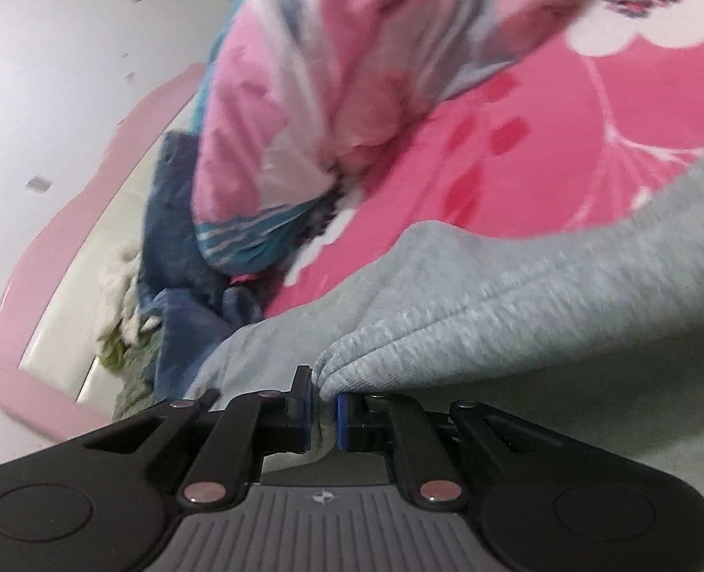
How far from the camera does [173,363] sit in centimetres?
54.0

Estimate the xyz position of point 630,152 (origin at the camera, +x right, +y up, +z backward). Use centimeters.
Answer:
(17.8, 8.2, -20.1)

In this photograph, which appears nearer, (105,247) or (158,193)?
(158,193)

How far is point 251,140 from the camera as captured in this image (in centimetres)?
47.9

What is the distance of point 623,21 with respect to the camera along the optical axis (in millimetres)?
237

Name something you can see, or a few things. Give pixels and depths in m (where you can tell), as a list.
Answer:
- pink flowered bedspread (533,136): 0.296 m
- grey knitted garment (517,298)

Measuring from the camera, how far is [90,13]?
1.234 m

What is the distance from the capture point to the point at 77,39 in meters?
1.173

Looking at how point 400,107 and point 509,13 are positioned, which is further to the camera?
point 400,107

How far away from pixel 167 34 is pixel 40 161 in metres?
0.886

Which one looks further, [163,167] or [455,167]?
[163,167]

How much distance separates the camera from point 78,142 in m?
1.094

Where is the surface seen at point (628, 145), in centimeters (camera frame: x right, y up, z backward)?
(18.0, 8.8, -20.4)

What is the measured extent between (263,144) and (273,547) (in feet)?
1.616

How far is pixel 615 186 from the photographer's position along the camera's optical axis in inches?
8.02

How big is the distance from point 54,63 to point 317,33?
1454mm

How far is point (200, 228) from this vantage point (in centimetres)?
53.2

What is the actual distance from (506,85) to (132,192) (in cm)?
112.4
